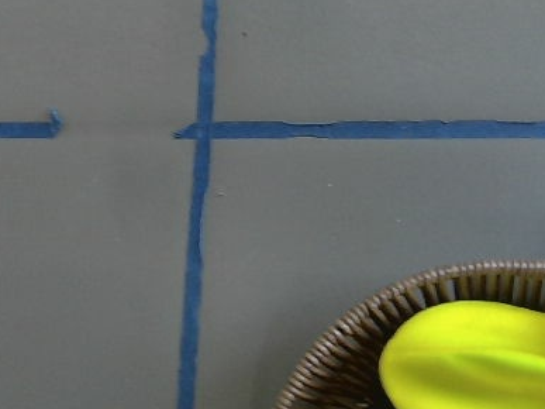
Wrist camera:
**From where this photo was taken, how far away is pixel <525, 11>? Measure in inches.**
14.2 in, roughly.

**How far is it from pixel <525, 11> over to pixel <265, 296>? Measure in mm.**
roughly 211 mm

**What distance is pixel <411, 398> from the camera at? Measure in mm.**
280 mm from the camera.

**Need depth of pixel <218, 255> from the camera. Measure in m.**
About 0.364 m.

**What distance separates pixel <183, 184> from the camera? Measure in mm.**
It's 371 mm away.

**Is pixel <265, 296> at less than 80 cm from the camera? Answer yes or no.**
Yes.

